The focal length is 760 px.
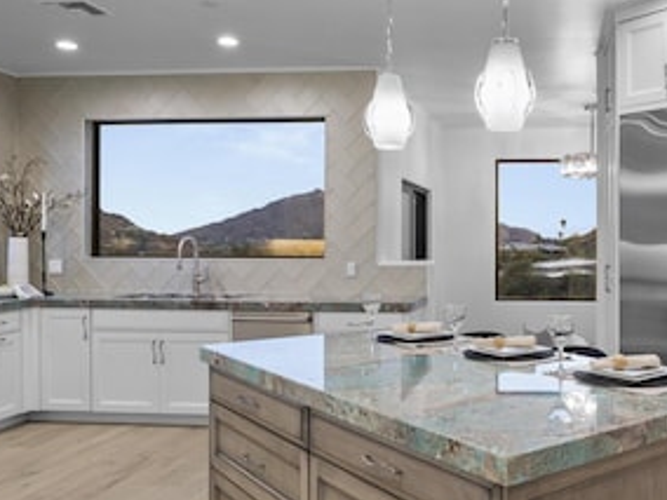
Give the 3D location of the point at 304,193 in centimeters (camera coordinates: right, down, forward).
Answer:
(-20, -44, 609)

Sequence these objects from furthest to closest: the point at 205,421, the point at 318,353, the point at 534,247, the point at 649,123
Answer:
1. the point at 534,247
2. the point at 205,421
3. the point at 649,123
4. the point at 318,353

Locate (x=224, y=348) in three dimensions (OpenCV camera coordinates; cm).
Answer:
(-38, 36, 295)

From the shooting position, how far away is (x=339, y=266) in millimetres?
5882

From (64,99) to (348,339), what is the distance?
4.18 meters

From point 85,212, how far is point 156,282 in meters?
0.78

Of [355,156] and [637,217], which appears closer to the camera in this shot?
[637,217]

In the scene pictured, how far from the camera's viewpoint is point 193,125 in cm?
635

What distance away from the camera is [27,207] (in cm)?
622

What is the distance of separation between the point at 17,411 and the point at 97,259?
1.27 meters

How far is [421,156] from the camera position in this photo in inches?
299

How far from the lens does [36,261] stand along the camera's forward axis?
6376mm

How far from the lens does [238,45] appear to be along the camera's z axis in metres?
5.32

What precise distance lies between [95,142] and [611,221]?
416 centimetres

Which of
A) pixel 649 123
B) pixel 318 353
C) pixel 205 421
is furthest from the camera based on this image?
pixel 205 421

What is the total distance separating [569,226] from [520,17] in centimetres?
447

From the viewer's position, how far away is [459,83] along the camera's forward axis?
20.4 ft

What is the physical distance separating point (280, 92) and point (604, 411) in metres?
4.67

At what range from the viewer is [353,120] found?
19.2ft

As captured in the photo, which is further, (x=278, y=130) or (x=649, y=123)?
(x=278, y=130)

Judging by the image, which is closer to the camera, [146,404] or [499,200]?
[146,404]

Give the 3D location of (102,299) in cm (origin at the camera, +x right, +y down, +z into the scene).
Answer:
(-154, 34, 568)

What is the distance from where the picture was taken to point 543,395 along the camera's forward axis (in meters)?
1.93
